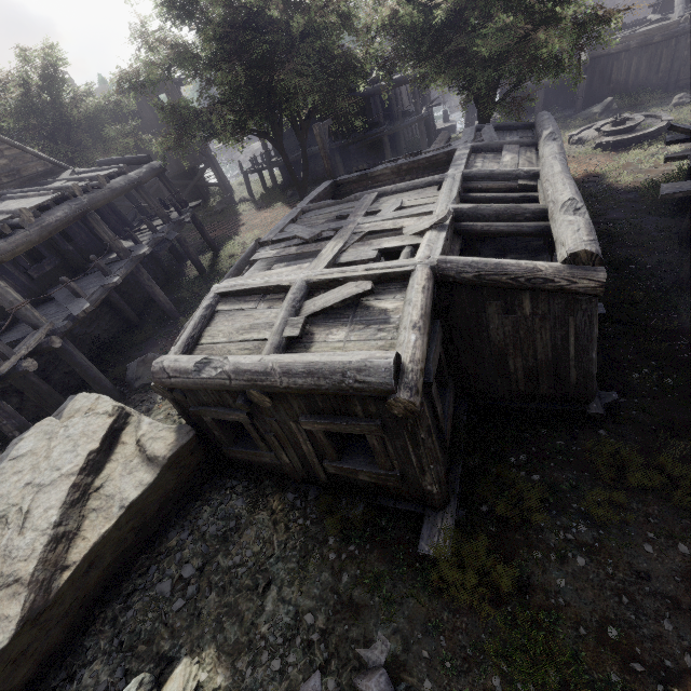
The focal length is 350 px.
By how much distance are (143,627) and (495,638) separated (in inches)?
209

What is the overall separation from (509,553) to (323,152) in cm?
1452

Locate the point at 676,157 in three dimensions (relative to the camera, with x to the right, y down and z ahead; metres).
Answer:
(8.35, -4.75, 8.72)

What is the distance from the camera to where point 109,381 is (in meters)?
10.4

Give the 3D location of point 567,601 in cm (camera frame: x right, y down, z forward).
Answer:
(287, 332, 447)

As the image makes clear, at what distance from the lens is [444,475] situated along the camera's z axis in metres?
5.37

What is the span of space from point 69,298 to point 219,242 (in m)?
11.7

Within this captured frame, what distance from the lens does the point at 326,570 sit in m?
5.48

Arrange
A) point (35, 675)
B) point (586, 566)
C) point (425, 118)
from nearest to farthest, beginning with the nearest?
1. point (586, 566)
2. point (35, 675)
3. point (425, 118)

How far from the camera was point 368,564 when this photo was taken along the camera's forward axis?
17.7 ft

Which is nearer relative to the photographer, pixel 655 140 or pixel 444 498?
pixel 444 498

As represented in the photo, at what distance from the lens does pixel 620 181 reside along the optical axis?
13.8 m

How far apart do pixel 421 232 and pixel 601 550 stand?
5.69 meters

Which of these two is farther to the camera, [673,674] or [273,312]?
[273,312]

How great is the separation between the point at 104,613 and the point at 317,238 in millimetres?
8110

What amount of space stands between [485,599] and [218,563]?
4.31 m

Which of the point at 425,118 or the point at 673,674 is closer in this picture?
the point at 673,674

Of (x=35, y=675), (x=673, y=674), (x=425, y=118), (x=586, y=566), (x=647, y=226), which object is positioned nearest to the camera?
(x=673, y=674)

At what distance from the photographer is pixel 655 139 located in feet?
53.3

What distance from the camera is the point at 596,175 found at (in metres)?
14.8

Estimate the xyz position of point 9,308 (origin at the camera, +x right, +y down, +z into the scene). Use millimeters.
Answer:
(-8411, -932, 8641)

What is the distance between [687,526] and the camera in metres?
4.75

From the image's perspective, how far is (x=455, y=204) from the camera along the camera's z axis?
7043 millimetres
